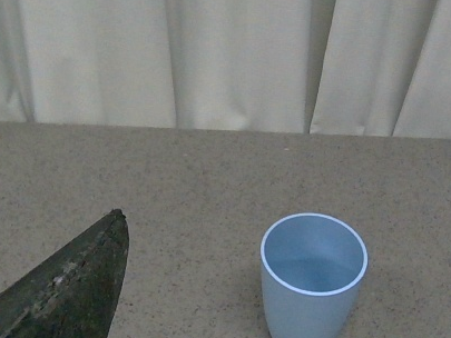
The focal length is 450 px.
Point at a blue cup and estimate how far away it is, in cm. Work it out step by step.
Position in the image: (313, 299)
Endpoints: (262, 287), (361, 283)
Span in the image = √((361 - 262)² + (287 - 283)²) = 99 px
Actual span ≈ 7.2 cm
Depth = focal length × actual span / span in the image = 450 × 7.2 / 99 = 32.7 cm
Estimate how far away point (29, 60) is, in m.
0.590
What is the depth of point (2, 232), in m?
0.466
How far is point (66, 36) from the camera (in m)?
0.572
